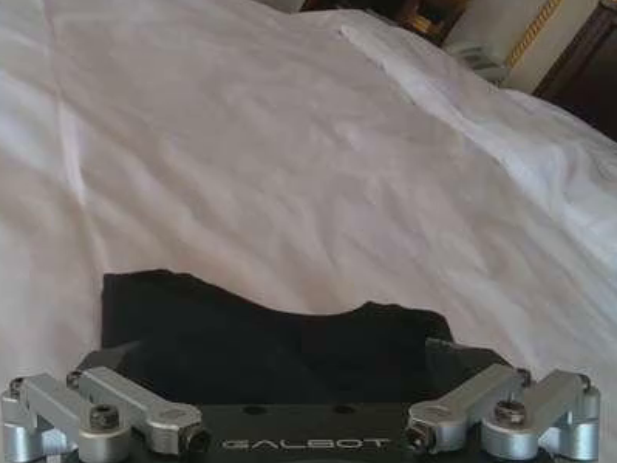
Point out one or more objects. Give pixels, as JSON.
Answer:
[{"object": "black T-shirt", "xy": [268, 335]}]

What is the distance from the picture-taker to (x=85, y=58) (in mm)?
564

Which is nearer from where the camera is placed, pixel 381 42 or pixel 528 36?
pixel 381 42

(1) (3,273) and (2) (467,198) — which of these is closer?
(1) (3,273)

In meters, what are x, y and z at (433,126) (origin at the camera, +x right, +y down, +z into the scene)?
(0.221, -0.188, 1.104)

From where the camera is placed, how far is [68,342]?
284 millimetres

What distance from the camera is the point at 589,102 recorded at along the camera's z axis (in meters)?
2.09

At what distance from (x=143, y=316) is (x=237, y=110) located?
415 millimetres

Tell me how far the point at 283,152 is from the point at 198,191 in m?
0.18

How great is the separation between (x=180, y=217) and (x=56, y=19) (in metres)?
0.31

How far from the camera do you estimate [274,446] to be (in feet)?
0.41

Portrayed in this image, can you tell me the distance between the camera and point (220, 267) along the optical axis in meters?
0.41

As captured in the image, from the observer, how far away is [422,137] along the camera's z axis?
0.98m

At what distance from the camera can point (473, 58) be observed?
2.22 m

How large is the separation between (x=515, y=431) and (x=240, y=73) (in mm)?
704

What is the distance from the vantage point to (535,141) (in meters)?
1.13

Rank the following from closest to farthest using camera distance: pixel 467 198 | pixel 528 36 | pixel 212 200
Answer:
pixel 212 200
pixel 467 198
pixel 528 36

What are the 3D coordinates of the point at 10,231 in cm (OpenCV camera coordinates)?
(-16.7, 0.0, 32.9)
